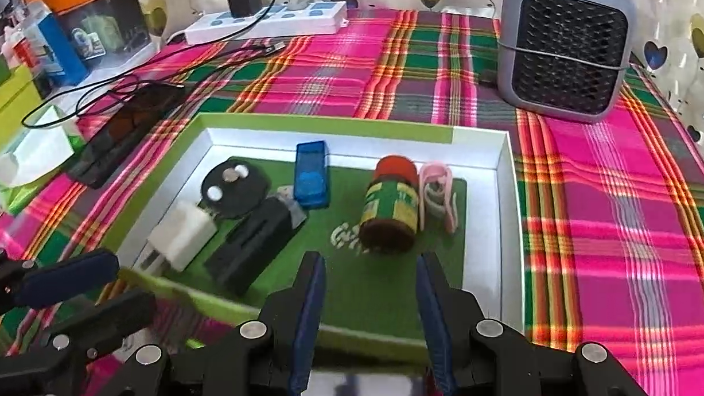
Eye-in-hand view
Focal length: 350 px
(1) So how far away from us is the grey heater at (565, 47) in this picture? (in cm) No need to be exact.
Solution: Depth: 24 centimetres.
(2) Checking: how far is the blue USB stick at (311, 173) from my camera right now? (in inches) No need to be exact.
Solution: Roughly 9 inches.
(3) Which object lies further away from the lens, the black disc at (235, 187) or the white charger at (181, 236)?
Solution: The black disc sits farther back.
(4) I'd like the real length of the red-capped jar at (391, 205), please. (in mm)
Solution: Best guess, 60 millimetres.
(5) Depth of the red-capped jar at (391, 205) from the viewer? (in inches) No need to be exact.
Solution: 7 inches from the camera.
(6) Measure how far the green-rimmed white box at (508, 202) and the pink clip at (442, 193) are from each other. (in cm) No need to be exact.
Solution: ~4 centimetres
